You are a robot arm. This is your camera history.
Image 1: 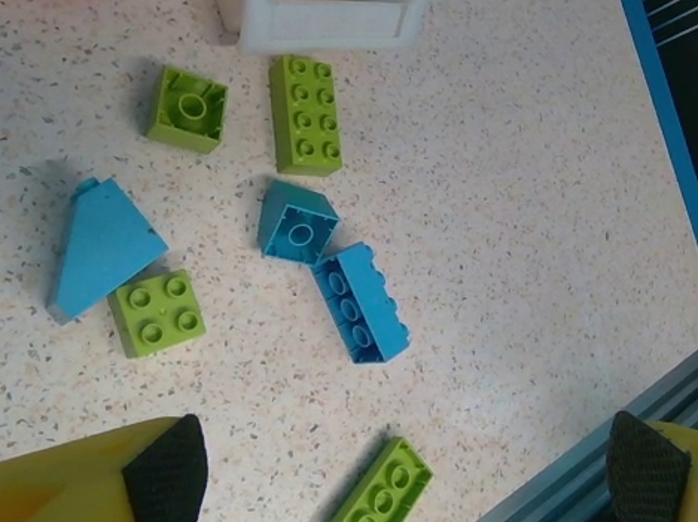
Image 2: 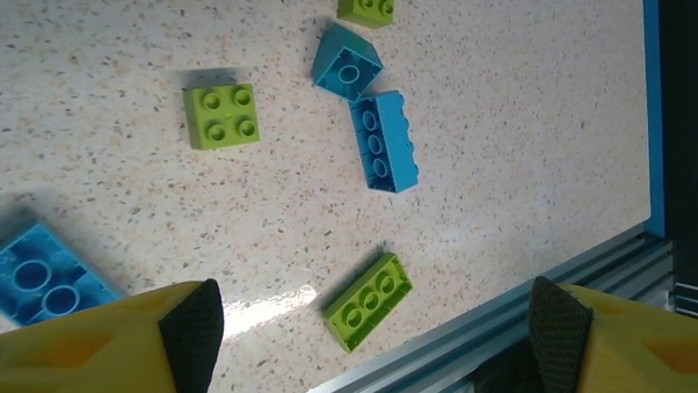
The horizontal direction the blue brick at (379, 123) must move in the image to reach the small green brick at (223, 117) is left.
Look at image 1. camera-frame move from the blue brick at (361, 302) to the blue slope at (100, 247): 10.1 cm left, 3.0 cm up and 7.1 cm back
